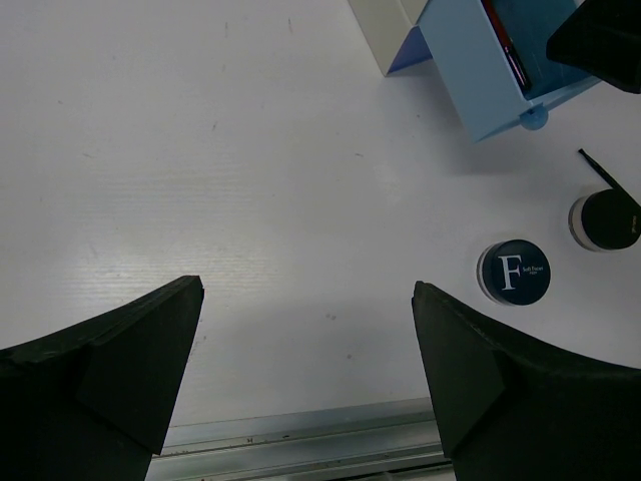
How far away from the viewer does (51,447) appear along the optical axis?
70 mm

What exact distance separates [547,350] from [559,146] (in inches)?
16.77

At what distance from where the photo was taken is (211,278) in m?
0.359

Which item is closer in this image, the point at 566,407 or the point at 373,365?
the point at 566,407

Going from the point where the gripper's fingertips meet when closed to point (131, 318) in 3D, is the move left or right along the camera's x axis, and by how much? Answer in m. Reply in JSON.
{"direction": "left", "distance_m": 0.042}

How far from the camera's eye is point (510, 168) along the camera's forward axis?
41.5 centimetres

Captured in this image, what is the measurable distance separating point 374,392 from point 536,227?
239 mm

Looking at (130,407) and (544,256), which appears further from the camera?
(544,256)

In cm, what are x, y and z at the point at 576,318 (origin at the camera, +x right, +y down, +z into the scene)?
(26.5, 7.7, 40.3)

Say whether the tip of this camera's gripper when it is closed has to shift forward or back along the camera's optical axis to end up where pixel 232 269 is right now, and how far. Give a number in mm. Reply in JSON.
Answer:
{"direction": "forward", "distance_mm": 214}

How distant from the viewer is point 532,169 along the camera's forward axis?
1.373 feet

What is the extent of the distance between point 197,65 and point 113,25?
0.291ft

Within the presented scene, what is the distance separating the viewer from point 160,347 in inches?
4.52

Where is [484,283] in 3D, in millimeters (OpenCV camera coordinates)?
(160, 38, 383)

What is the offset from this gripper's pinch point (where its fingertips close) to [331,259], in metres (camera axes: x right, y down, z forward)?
(0.016, -0.002, 0.227)

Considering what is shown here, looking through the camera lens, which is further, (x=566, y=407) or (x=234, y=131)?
(x=234, y=131)

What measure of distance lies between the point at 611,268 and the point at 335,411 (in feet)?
1.080

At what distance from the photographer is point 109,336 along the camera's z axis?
0.088 metres

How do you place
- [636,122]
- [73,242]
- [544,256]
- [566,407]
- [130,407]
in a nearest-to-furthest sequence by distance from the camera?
[566,407] < [130,407] < [73,242] < [544,256] < [636,122]

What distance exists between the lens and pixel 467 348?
9.4 centimetres

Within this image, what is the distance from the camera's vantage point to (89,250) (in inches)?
13.71

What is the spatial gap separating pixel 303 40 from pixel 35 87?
0.259 m

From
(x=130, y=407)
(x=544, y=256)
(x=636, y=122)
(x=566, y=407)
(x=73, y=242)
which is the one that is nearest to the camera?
(x=566, y=407)

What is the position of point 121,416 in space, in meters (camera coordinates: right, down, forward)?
(-0.047, 0.041, 0.093)

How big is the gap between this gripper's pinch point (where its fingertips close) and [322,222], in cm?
23.4

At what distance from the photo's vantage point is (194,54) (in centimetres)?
38.5

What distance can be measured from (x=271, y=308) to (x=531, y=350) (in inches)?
11.75
